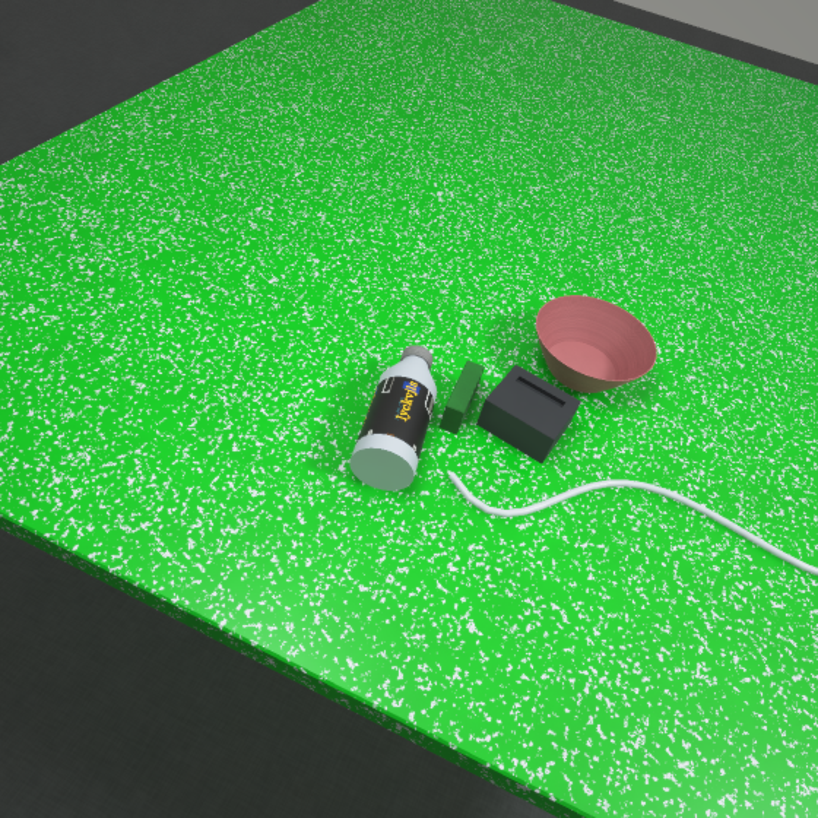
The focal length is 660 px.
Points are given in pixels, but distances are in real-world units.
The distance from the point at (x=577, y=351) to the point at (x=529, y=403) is 14.2 centimeters.
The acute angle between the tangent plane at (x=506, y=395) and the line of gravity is 90 degrees.
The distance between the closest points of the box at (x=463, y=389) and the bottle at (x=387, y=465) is 1.0 centimeters.
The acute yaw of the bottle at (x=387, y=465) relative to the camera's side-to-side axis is 77 degrees.
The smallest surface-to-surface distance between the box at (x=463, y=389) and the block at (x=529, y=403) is 1.3 centimeters.
